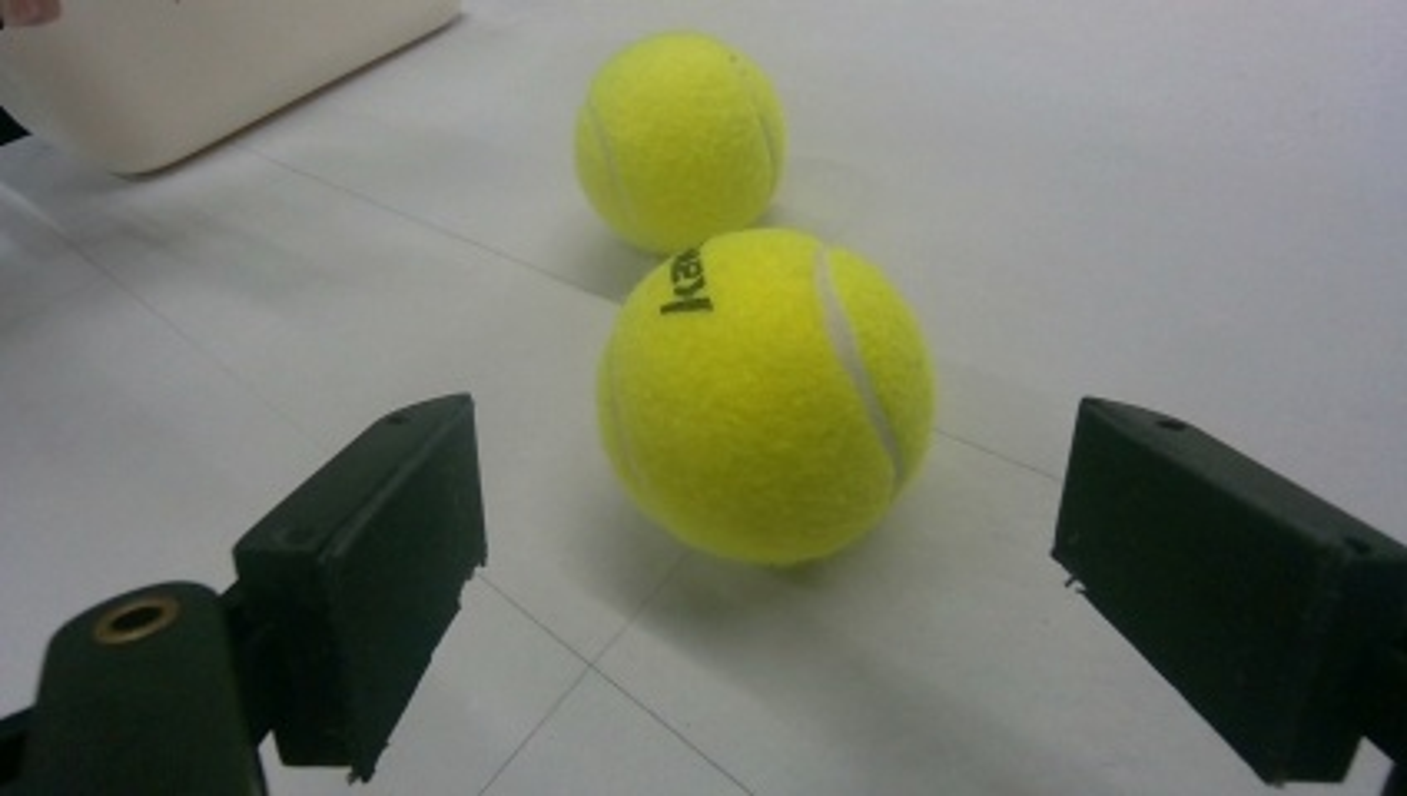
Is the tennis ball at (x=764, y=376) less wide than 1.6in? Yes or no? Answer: no
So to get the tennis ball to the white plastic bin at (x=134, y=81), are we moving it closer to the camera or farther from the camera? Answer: farther
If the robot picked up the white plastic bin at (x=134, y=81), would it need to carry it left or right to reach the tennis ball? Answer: right
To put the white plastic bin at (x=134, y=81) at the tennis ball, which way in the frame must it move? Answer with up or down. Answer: down
